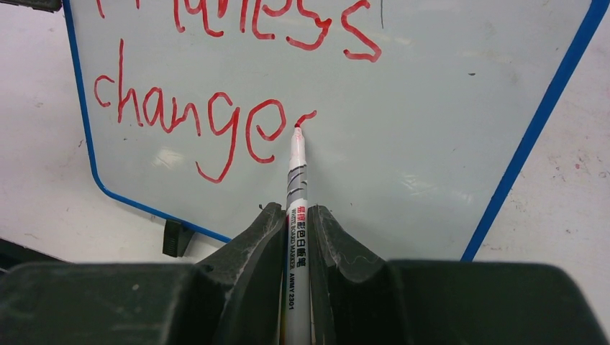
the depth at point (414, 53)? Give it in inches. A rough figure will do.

Roughly 6 inches.

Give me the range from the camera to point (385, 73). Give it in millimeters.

Roughly 162 millimeters.

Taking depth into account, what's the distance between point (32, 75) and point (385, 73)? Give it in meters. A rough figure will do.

Roughly 0.43 meters.

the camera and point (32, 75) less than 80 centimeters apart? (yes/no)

Yes.

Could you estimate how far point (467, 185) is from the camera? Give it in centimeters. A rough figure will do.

Roughly 17 centimeters.

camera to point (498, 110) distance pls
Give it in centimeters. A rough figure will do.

Roughly 15 centimeters.

